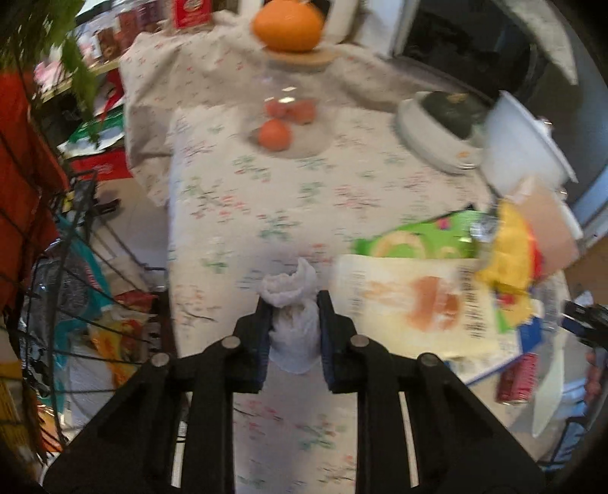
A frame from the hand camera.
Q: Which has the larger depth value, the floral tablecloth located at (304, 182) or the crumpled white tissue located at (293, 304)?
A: The floral tablecloth.
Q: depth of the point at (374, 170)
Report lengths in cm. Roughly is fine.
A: Estimated at 29 centimetres.
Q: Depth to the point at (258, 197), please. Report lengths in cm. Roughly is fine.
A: Its depth is about 24 centimetres.
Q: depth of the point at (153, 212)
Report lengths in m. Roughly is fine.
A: About 0.56 metres.
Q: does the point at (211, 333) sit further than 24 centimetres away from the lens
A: No
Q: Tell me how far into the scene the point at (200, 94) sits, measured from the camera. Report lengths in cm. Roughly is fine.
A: That's 36 centimetres.
